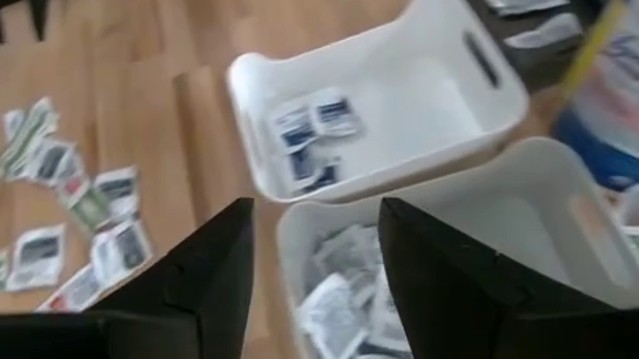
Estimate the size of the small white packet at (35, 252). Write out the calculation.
Physical size ≈ 5.5 cm
Edge pixels: (35, 230), (35, 288)
Size in the image = 288 − 230 = 58 px
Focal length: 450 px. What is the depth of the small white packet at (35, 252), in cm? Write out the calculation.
Distance from the camera = focal length × physical size ÷ size in the image = 450 × 5.5 ÷ 58 = 42.7 cm
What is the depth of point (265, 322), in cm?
34.4
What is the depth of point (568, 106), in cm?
30.8
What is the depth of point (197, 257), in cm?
7.3
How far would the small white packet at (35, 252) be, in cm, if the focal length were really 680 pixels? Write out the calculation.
Distance from the camera = focal length × physical size ÷ size in the image = 680 × 5.5 ÷ 58 = 64.5 cm
